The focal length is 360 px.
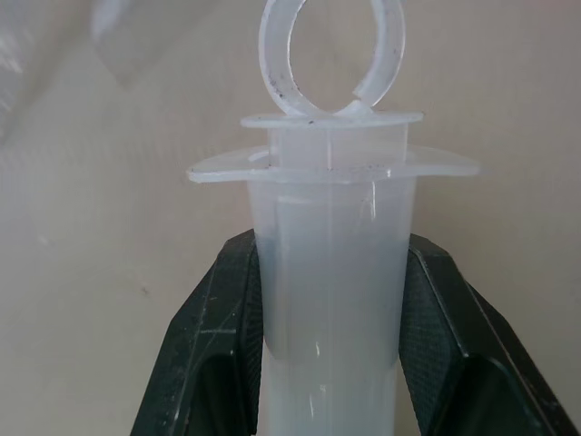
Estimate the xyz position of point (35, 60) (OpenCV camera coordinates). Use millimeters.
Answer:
(-68, -42, 94)

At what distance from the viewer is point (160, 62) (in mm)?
97

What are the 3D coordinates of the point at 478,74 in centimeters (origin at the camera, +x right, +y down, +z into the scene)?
(5.1, -3.9, 9.6)

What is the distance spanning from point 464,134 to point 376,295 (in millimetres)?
50

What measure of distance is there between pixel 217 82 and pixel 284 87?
25 millimetres

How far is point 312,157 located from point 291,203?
0.01 metres

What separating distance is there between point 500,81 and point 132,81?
101 millimetres

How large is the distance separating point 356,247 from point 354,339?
2.1cm

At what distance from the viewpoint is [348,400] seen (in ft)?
0.27

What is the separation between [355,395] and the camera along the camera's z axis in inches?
3.24

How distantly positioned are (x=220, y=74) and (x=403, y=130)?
0.163 ft

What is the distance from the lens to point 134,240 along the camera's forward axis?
0.10 metres

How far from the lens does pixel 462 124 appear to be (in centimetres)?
9.3

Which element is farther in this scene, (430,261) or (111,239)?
(111,239)

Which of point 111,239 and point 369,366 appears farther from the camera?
point 111,239

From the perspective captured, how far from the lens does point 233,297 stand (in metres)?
0.07

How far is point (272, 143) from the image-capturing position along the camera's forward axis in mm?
79

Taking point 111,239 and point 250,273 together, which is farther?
point 111,239

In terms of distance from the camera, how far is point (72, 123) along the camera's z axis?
0.332 ft

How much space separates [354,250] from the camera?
72mm

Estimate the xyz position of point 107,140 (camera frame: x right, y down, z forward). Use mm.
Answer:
(-52, -22, 102)
